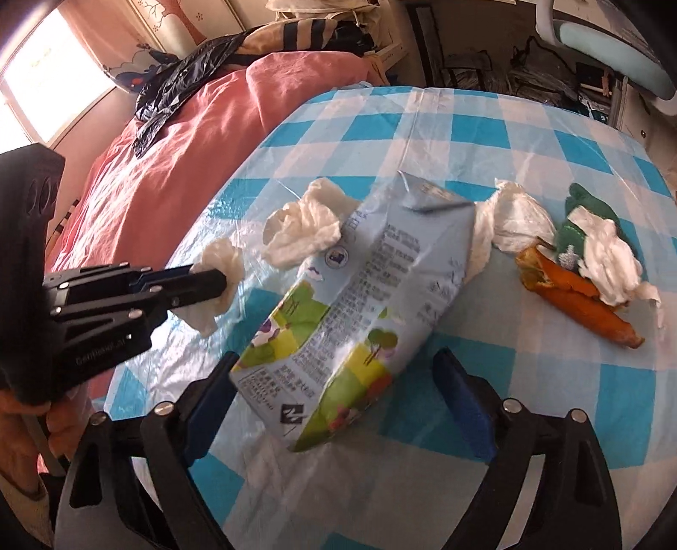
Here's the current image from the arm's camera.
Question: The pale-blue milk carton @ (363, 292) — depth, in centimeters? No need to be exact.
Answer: 10 cm.

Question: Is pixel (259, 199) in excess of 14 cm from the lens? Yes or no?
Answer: Yes.

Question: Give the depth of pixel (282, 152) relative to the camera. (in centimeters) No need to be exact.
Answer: 26 cm.

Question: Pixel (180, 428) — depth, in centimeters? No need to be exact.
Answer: 6 cm.

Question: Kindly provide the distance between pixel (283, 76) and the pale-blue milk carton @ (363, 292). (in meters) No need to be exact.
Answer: 0.45 m.

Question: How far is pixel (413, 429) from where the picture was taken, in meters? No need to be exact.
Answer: 0.10 m.

